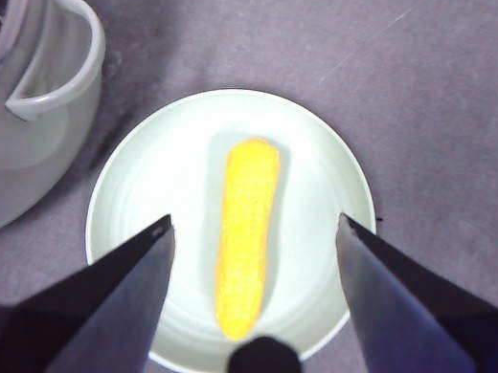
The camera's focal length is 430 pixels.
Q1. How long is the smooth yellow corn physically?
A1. Best guess, 135 millimetres.

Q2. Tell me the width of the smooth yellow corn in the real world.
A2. 31 millimetres or so.

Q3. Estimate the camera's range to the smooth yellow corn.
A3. It's about 301 millimetres away.

